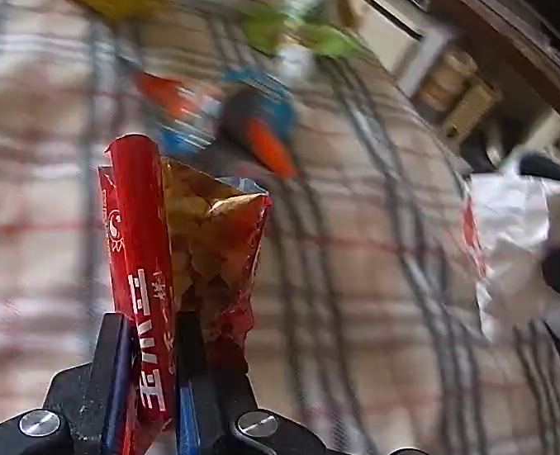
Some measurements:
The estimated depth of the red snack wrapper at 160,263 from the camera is 9.1 cm.
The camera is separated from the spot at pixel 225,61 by 28.9 cm.
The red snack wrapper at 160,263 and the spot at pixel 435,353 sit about 17.5 cm from each other.
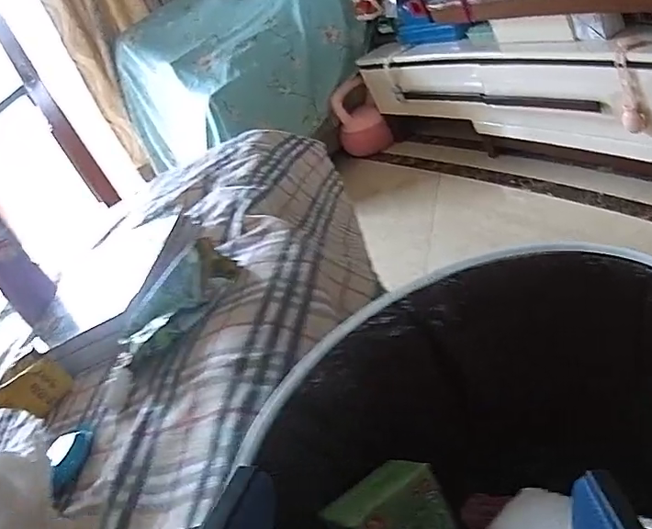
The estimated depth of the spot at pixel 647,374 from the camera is 21.0 cm.
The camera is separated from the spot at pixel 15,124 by 346.4 cm.
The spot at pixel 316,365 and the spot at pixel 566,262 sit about 12.0 cm from each other.
